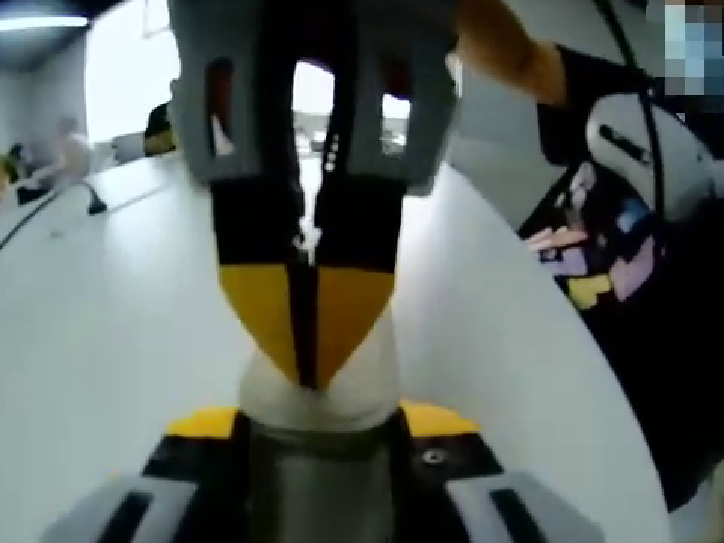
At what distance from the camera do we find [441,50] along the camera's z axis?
64 millimetres

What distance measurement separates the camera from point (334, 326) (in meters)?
0.091

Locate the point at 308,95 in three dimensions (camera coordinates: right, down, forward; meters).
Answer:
(-0.394, -1.403, 2.210)

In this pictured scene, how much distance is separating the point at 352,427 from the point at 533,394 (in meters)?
0.096

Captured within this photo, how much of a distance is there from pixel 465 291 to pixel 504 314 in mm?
35

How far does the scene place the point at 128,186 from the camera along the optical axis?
527mm

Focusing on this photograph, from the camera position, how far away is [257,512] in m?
0.077

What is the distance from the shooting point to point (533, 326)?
7.11 inches

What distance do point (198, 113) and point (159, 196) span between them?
46.9cm

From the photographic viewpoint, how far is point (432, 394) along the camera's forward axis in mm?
133

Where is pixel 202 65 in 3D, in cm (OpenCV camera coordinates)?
(-4.3, -5.8, 6.6)

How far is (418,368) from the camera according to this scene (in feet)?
0.484

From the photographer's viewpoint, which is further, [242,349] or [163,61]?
[163,61]

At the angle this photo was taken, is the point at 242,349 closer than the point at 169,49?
Yes

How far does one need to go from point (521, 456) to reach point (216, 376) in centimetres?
14.1

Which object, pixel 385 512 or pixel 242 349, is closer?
pixel 385 512

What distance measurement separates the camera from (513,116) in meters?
1.884
